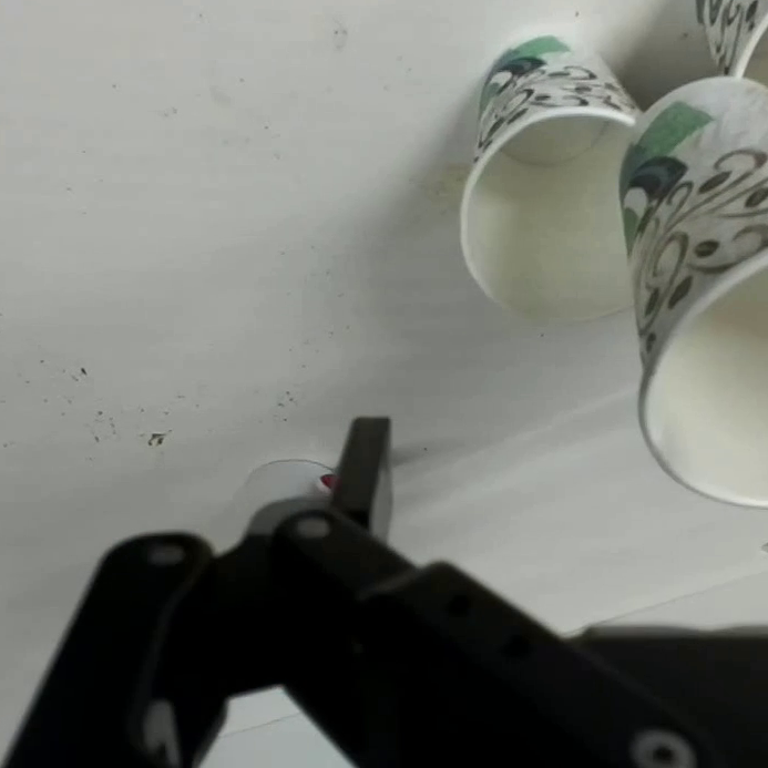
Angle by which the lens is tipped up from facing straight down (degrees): 43
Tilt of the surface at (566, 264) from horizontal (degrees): 88
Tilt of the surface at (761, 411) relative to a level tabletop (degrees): 64
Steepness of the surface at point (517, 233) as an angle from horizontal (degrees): 90
